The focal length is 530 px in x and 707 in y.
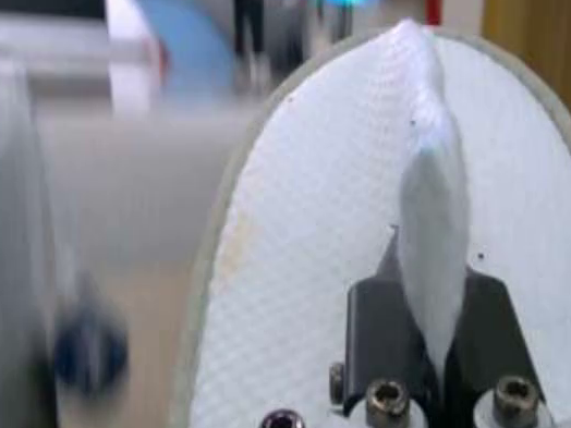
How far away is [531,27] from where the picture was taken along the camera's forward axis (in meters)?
0.777

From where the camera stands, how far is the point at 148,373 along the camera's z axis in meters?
0.763

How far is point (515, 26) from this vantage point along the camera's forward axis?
751mm

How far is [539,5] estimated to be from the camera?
0.784 meters

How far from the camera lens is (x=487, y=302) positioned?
11.1cm

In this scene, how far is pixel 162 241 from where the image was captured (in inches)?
48.20

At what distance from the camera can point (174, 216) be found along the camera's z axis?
53.97 inches

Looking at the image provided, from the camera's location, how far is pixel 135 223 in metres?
1.316
